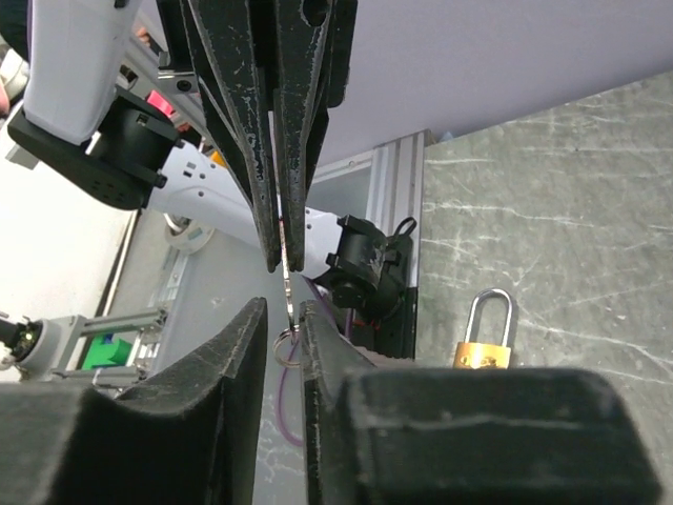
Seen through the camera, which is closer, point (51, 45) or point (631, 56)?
point (51, 45)

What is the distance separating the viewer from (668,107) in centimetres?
55.1

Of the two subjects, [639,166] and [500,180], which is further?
[500,180]

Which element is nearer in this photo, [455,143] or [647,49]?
[647,49]

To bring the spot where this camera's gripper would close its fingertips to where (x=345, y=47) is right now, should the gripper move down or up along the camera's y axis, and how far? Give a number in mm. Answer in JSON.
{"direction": "up", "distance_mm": 97}

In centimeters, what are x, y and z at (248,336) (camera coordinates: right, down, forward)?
(-2.1, 2.0, 10.8)

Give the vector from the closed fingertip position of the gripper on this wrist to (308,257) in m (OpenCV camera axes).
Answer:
(-0.012, -0.013, 0.327)

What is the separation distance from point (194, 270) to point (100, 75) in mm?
602

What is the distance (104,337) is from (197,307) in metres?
0.265

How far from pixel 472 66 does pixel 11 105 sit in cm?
282.1

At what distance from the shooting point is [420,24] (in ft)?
1.944

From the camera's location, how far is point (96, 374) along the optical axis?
864 millimetres

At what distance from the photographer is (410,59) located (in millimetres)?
636

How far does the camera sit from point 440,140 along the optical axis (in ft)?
2.445

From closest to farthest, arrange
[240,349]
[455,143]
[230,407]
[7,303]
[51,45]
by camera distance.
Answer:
[230,407], [240,349], [51,45], [455,143], [7,303]

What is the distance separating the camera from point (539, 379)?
0.036 meters

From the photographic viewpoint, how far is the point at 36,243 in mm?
2318

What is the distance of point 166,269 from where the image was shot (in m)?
0.943

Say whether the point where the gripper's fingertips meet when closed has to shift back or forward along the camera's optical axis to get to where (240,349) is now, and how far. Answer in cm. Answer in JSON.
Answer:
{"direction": "back", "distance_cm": 5.0}

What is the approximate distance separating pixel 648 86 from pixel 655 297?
0.281m

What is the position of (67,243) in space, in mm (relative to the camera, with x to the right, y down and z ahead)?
(-1524, -50, 2468)

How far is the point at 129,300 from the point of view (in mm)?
2456

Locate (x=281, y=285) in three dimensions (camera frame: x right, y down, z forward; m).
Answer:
(-0.090, 0.053, 0.734)

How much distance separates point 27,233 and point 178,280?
1932 millimetres

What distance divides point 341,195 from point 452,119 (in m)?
0.210

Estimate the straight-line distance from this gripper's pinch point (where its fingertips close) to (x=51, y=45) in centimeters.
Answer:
27.8

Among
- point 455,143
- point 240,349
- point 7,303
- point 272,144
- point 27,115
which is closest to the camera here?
point 240,349
